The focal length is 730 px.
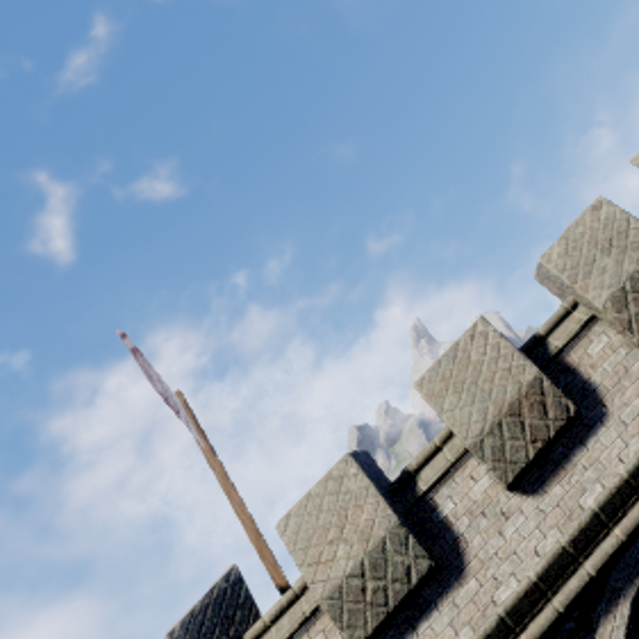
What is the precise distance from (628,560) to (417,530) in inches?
102

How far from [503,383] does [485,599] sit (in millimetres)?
2476

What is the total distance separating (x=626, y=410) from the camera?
935 centimetres

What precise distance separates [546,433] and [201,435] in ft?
21.4

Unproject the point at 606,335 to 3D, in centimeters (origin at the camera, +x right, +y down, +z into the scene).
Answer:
(394, 19, 983)

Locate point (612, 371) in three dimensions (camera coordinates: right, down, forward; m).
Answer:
(3.90, 0.65, 9.61)

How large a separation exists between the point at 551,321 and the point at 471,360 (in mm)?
1332

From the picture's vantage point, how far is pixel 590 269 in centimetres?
977

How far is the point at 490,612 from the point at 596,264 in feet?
14.6

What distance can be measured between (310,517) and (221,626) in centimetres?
187

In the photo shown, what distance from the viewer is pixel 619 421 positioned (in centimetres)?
935

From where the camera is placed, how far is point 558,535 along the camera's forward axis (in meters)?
9.23

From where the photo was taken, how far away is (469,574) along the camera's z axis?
9.60 meters

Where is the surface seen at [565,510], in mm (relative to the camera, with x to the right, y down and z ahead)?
(3041, 2235, 9298)

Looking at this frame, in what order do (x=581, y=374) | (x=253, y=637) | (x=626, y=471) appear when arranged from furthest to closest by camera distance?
1. (x=253, y=637)
2. (x=581, y=374)
3. (x=626, y=471)

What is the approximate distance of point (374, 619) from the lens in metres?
9.67

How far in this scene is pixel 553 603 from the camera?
29.8ft

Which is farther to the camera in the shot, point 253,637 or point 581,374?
point 253,637

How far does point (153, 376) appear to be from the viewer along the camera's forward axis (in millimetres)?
12742

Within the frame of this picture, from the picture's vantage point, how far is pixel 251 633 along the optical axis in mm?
10763

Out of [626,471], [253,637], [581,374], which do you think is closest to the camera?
[626,471]
